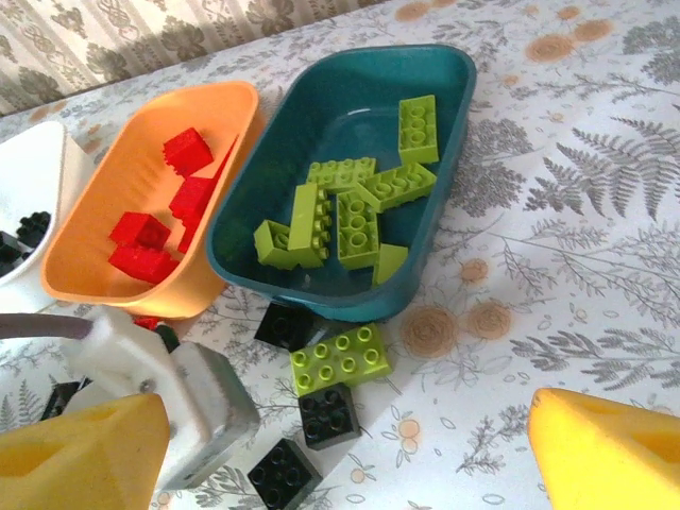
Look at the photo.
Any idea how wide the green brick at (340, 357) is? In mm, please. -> 32 millimeters
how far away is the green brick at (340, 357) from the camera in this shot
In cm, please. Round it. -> 28 centimeters
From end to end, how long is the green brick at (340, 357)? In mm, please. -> 66 millimeters
